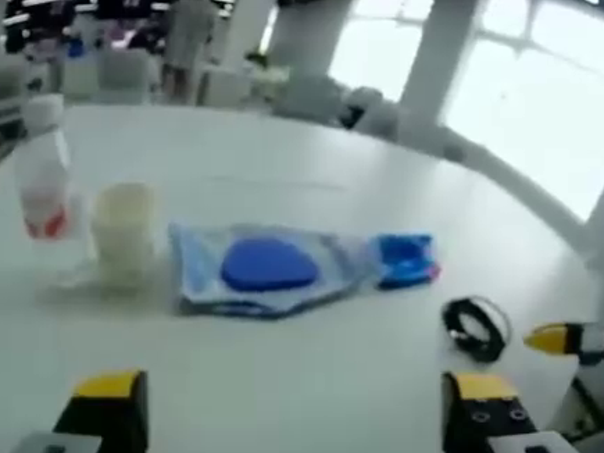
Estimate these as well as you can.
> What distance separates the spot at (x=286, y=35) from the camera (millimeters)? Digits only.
4940
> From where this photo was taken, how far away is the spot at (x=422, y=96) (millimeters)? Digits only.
2644
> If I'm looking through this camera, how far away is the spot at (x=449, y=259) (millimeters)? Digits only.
496
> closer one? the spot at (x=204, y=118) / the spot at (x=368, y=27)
spot at (x=204, y=118)
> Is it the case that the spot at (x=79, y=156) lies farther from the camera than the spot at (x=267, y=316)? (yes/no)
Yes
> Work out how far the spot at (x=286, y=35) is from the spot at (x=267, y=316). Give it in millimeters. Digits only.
6064
